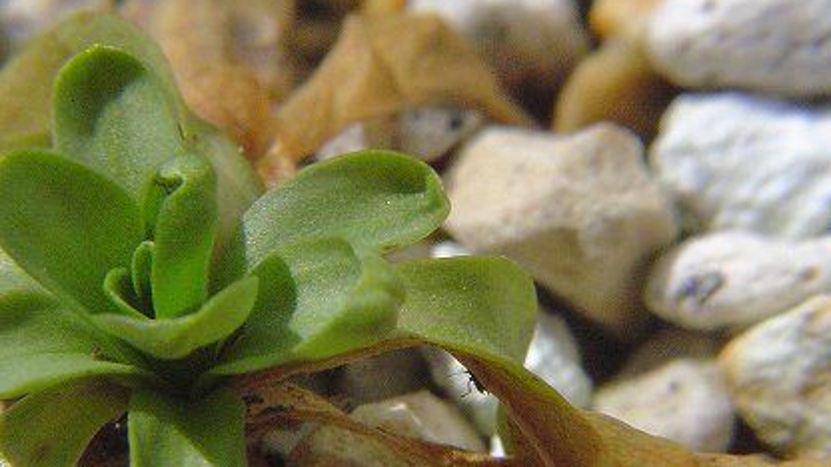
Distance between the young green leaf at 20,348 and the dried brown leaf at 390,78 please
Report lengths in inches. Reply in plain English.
The distance is about 1.1 in.

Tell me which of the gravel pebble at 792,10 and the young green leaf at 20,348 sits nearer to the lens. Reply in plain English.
Looks like the young green leaf.

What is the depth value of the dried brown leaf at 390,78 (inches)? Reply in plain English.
The dried brown leaf at 390,78 sits about 3.1 in away.

